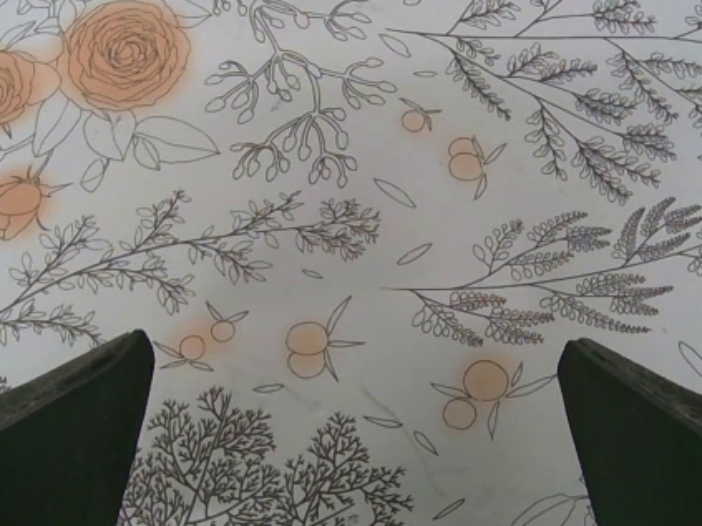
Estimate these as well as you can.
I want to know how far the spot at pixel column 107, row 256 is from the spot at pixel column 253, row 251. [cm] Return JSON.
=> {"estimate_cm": 4.0}
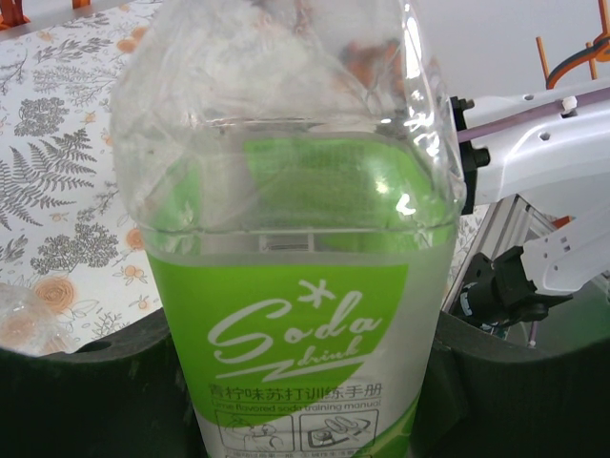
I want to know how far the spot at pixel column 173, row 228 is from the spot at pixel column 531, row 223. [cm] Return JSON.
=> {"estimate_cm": 82.7}
